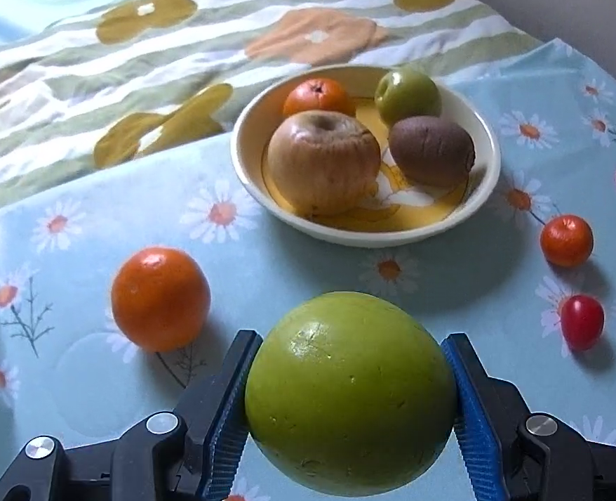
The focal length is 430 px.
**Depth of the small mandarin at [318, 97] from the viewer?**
Approximately 31.3 centimeters

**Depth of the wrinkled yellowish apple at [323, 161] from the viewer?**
Approximately 25.0 centimeters

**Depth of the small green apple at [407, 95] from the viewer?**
Approximately 31.5 centimeters

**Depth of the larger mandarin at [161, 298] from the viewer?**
Approximately 22.3 centimeters

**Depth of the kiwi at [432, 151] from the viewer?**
Approximately 28.9 centimeters

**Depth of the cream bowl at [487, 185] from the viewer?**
Approximately 27.4 centimeters

